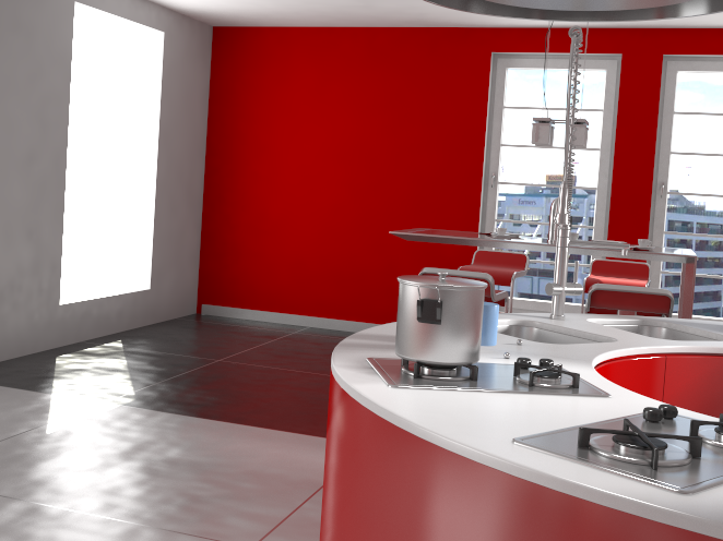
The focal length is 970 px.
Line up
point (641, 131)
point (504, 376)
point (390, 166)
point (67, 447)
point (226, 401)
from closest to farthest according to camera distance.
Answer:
1. point (504, 376)
2. point (67, 447)
3. point (226, 401)
4. point (641, 131)
5. point (390, 166)

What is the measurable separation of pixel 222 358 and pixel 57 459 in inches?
103

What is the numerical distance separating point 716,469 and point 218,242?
7399mm

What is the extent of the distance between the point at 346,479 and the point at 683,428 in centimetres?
63

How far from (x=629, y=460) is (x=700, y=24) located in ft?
21.3

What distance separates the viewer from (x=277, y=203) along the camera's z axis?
8471 millimetres

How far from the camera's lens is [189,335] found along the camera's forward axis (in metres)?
7.56

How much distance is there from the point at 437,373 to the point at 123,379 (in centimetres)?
414

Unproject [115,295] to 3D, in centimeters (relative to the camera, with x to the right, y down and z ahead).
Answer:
(-190, 19, 736)

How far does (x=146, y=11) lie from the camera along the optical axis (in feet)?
24.2

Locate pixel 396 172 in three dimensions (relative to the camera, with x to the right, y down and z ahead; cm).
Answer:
(29, -82, 815)

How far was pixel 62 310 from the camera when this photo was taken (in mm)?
6674

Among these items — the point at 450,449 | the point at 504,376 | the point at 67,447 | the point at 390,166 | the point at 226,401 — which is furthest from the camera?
the point at 390,166

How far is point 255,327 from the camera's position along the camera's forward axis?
8.19 metres

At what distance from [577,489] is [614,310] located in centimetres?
402

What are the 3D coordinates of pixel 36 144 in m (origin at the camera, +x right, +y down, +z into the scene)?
(-2.13, -0.83, 6.19)

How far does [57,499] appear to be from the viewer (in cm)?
367

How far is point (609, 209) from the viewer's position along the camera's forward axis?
7701mm

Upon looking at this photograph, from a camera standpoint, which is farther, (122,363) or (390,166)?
(390,166)

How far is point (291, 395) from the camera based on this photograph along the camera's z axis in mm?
5747

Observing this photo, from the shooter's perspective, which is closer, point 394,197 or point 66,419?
point 66,419

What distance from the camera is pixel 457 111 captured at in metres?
7.97

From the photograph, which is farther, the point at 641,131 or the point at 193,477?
the point at 641,131
